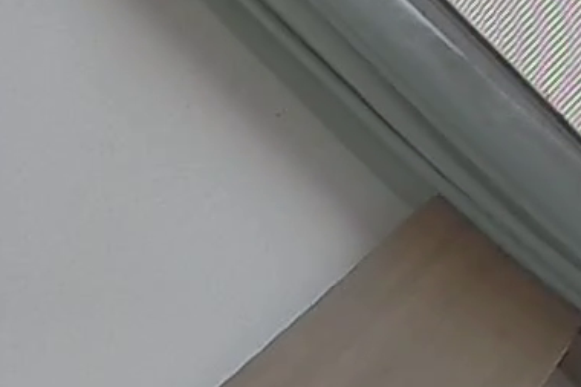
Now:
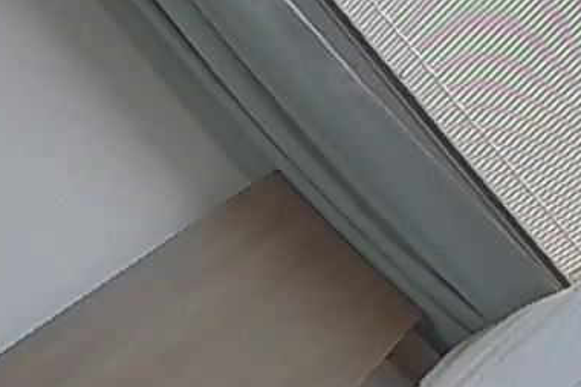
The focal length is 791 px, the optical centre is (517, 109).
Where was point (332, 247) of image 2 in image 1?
[497, 262]
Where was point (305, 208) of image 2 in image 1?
[467, 228]
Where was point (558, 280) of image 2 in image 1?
out of view
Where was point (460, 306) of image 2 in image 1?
out of view
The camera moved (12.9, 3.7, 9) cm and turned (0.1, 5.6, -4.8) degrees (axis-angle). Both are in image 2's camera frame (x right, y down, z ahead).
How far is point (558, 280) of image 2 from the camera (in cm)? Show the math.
Same point in image 1: out of view, so can't triangulate
Depth: about 141.2 cm
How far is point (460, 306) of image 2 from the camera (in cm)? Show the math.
Same point in image 1: out of view, so can't triangulate
Depth: about 139.2 cm
